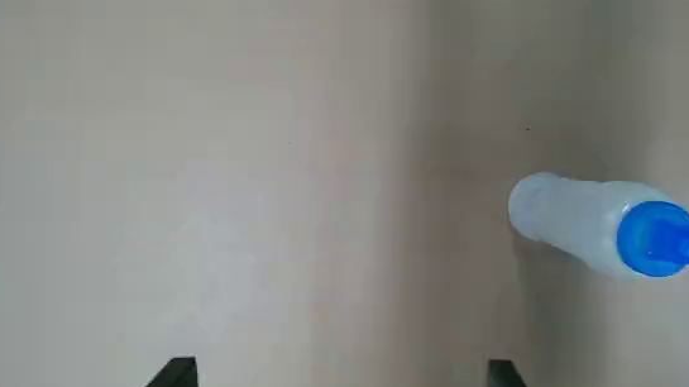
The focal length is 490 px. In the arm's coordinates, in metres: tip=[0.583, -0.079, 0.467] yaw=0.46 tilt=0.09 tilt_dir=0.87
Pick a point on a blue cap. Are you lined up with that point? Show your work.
Blue cap: at (660, 239)
Going straight down, the gripper lands at: (339, 215)
Error right in the image ≈ 0.252 m
Error up in the image ≈ 0.004 m
Image right, in the arm's axes = (cos(yaw), sin(yaw)) = (cos(0.46), sin(0.46)) = (0.896, 0.444)
Image up, in the arm's axes = (-sin(yaw), cos(yaw)) = (-0.444, 0.896)
Move = error right × image right + error up × image up = 0.252 × (0.896, 0.444) + 0.004 × (-0.444, 0.896) = (0.224, 0.115) m
New position = tip + move = (0.583, -0.079) + (0.224, 0.115) = (0.807, 0.036) m
Length of the move = √(0.224² + 0.115²) = 0.252 m
Lined up (within 0.02 m)? 0.252 ≥ 0.02, so no
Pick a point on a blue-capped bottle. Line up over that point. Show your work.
Blue-capped bottle: at (626, 229)
Going straight down, the gripper lands at: (339, 215)
Error right in the image ≈ 0.235 m
Error up in the image ≈ 0.010 m (measured in the arm's xy plane; from this camera angle, the point appears below the landing spot)
Image right, in the arm's axes = (cos(yaw), sin(yaw)) = (cos(0.46), sin(0.46)) = (0.896, 0.444)
Image up, in the arm's axes = (-sin(yaw), cos(yaw)) = (-0.444, 0.896)
Move = error right × image right + error up × image up = 0.235 × (0.896, 0.444) + 0.010 × (-0.444, 0.896) = (0.206, 0.113) m
New position = tip + move = (0.583, -0.079) + (0.206, 0.113) = (0.789, 0.034) m
Length of the move = √(0.206² + 0.113²) = 0.235 m
Lined up before moving (within 0.02 m)? 0.235 ≥ 0.02, so no
